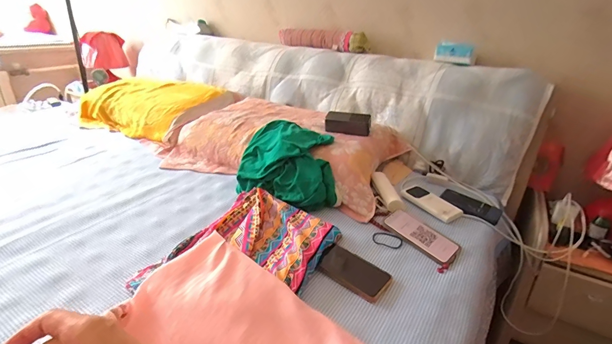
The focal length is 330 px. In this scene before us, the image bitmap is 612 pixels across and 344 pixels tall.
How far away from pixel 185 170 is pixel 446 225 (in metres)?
0.719

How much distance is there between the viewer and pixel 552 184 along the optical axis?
45.41 inches

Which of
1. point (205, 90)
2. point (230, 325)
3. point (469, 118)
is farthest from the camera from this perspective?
point (205, 90)

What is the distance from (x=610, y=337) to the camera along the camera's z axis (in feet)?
2.724

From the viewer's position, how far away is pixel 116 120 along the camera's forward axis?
1.257 m

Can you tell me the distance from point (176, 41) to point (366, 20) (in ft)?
3.207

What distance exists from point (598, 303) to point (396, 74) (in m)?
0.829

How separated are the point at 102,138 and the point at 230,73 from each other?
0.561 meters

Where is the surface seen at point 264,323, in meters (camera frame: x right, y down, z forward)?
(-0.061, 0.223, 0.489)

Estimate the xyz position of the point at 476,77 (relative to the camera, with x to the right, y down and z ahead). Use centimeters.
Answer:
(50.3, -28.0, 98.1)

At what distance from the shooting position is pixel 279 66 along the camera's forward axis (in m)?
1.336

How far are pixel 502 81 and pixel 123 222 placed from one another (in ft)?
3.537

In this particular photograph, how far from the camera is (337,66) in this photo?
1.221 m

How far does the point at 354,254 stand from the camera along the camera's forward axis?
672mm

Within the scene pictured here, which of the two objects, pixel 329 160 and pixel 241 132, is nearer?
pixel 329 160

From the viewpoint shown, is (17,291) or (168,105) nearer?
(17,291)

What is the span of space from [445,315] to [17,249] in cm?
81.0

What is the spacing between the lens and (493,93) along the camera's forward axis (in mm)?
990

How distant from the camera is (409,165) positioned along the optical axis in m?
1.061

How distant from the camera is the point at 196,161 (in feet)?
3.383

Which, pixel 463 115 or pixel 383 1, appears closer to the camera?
pixel 463 115

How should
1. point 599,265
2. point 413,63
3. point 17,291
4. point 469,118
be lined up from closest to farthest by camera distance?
point 17,291 → point 599,265 → point 469,118 → point 413,63

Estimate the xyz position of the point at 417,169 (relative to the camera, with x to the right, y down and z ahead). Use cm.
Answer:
(35.0, -0.7, 103.8)
